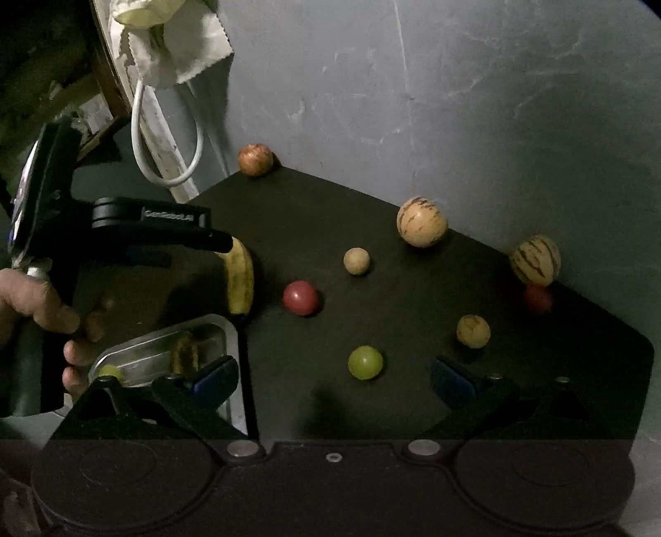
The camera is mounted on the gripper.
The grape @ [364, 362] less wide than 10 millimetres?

no

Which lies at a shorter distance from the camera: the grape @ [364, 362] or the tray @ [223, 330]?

the grape

